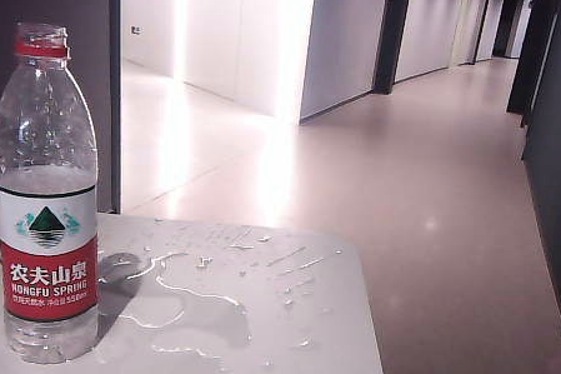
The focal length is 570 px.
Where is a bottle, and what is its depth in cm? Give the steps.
Position in the image: (44, 136)
Endpoints: (44, 24), (44, 362)
Size in the image = 362 - 24 = 338 px
Physical size: about 23.1 cm
Depth = focal length * physical size / size in the image = 570 * 23.1 / 338 = 39.0 cm
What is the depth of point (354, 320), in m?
0.515
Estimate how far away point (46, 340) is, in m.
0.405
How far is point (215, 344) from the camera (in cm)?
45.7
